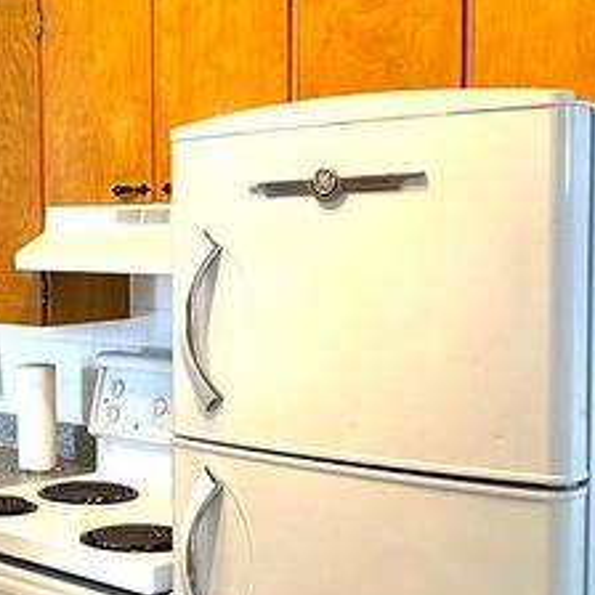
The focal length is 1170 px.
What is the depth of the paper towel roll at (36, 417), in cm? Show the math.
Edge pixels: (36, 361), (36, 474)
True span ~ 31.1 cm
Span in pixels = 474 - 361 = 113 px
Distance = focal length * true span / span in pixels = 1170 * 31.1 / 113 = 322.0 cm
